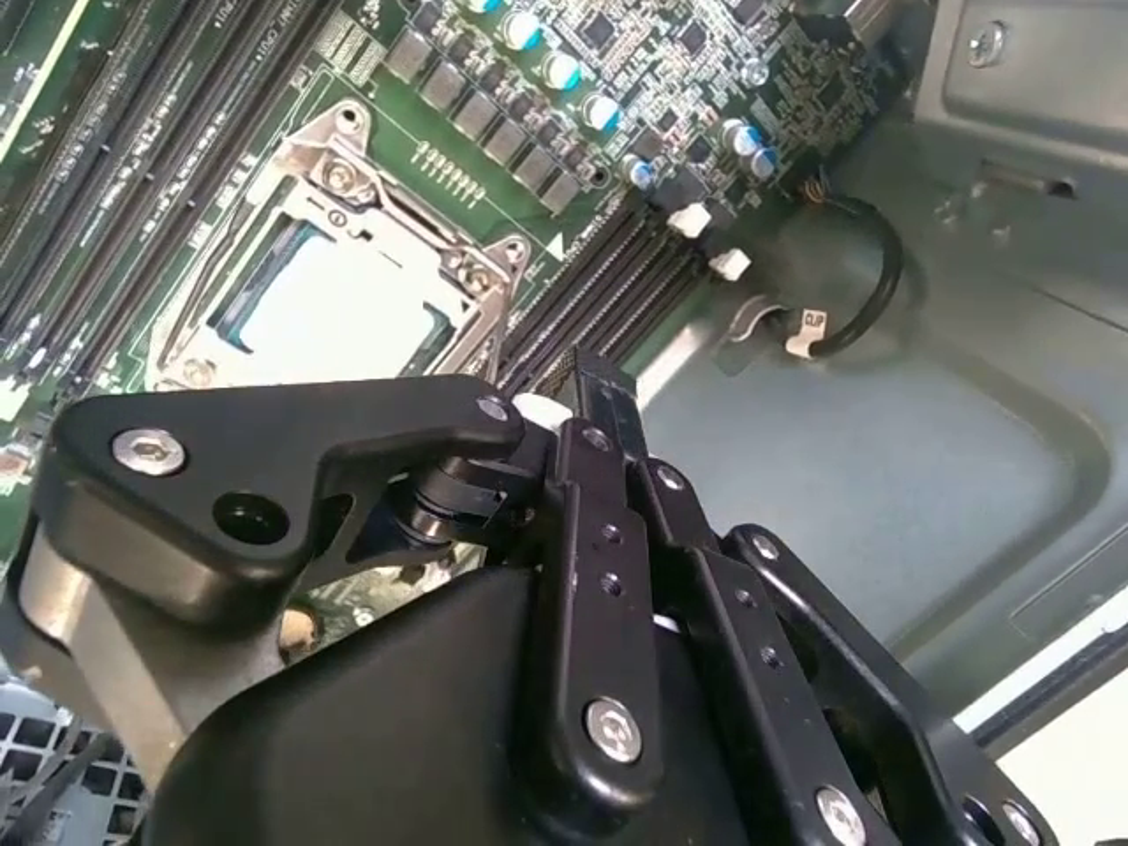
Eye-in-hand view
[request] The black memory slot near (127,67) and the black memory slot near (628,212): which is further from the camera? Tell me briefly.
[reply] The black memory slot near (628,212) lies farther out.
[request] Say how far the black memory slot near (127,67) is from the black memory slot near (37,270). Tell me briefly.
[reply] Straight line: 2.2 inches.
